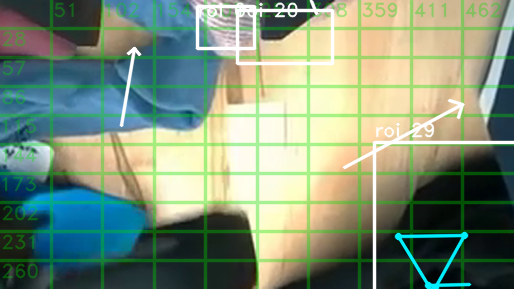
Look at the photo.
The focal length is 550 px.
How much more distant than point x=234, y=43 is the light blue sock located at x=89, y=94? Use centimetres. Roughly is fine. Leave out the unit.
18
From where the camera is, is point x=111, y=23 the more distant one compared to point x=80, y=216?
no
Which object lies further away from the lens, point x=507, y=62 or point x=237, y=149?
point x=237, y=149
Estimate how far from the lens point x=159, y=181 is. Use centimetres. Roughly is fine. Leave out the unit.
36
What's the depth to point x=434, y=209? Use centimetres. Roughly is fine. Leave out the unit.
35
